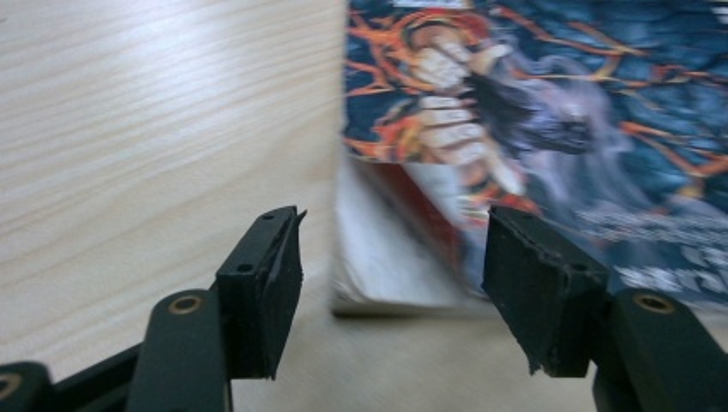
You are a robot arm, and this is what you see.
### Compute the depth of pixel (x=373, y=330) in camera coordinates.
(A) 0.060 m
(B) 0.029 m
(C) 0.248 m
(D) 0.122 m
D

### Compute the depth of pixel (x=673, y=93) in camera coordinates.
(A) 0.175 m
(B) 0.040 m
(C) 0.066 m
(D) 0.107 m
A

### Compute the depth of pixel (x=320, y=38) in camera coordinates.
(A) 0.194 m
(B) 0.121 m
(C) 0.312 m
A

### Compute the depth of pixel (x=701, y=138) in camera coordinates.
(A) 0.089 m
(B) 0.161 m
B

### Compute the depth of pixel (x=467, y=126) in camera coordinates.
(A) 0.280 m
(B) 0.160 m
B

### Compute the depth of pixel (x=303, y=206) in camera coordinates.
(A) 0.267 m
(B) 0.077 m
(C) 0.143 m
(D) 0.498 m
C

